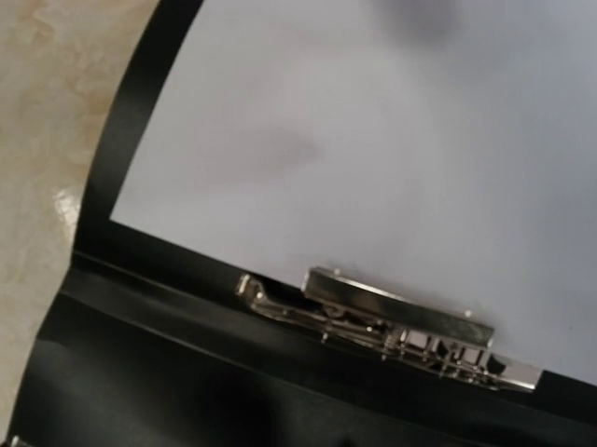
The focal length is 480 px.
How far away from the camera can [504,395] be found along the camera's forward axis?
0.578 feet

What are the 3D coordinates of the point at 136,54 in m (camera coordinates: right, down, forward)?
(-0.069, -0.074, 0.196)

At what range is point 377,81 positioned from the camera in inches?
7.40

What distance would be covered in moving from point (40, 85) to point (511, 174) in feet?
0.75

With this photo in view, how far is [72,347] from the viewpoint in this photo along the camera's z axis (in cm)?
19.0

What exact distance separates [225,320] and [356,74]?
0.11 metres

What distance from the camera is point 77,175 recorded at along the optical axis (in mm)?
212

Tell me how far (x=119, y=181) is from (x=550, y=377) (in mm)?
193

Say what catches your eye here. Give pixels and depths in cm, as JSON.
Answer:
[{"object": "metal clip", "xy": [392, 321], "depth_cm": 17.8}]

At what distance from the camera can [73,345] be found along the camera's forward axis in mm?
190

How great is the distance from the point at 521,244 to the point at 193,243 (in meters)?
0.13

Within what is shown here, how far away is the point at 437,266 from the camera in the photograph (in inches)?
6.99

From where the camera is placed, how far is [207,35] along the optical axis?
0.20 m

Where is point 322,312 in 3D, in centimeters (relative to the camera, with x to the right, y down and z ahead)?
(1.1, 3.4, 18.2)

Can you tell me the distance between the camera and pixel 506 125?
7.23 inches
